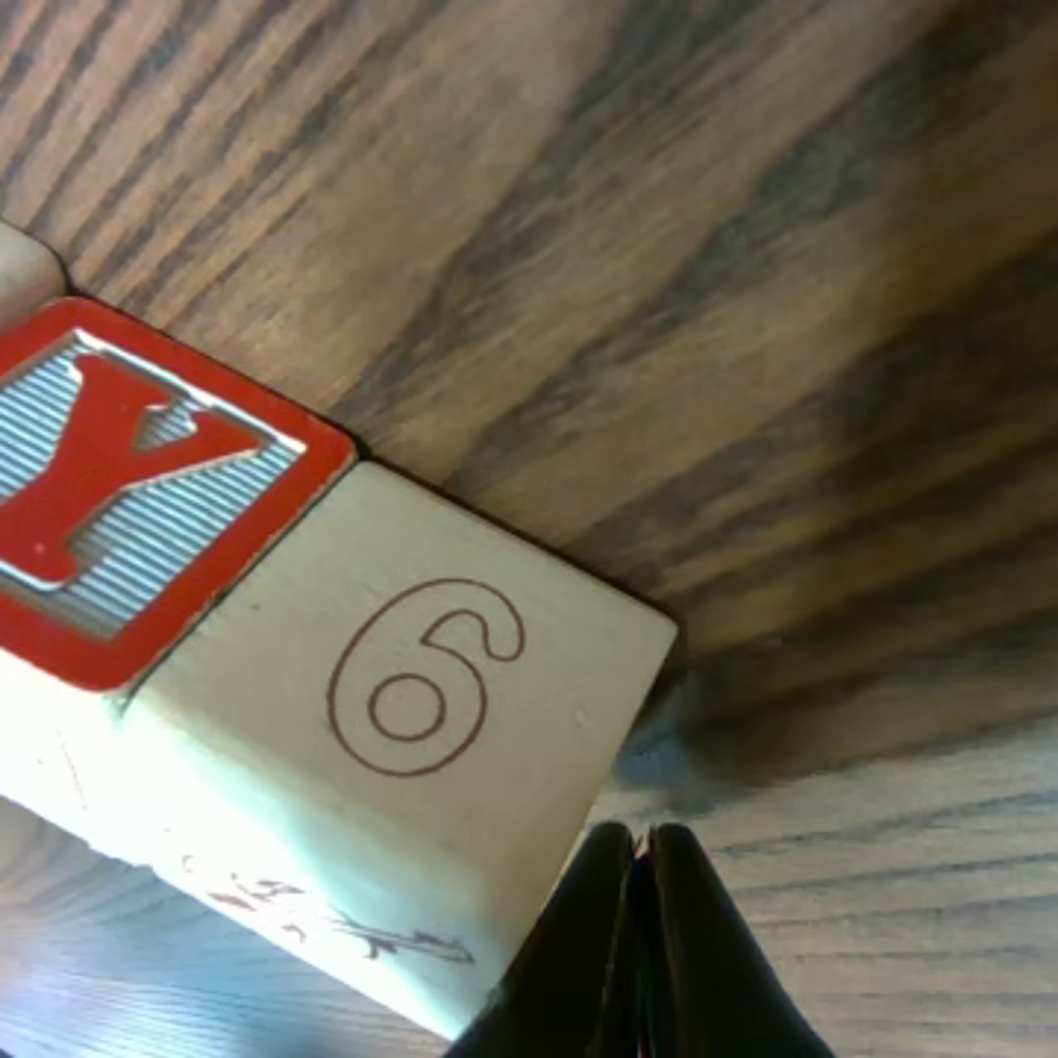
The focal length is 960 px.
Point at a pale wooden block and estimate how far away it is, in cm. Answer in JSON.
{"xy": [377, 724], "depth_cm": 6.7}
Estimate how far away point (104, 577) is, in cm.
6.8
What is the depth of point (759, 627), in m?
0.075
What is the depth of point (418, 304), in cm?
6.7
